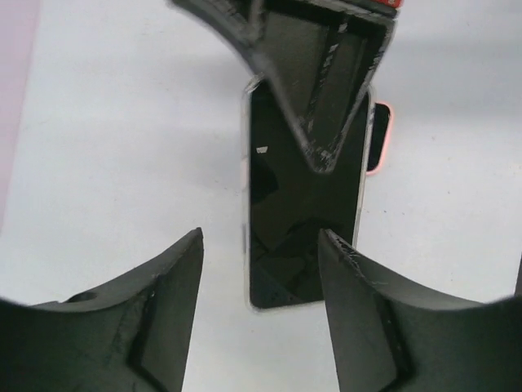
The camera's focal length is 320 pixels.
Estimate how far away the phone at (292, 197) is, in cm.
19.5
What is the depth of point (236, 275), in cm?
37.1
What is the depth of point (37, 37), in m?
0.523
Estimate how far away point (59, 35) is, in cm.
50.2
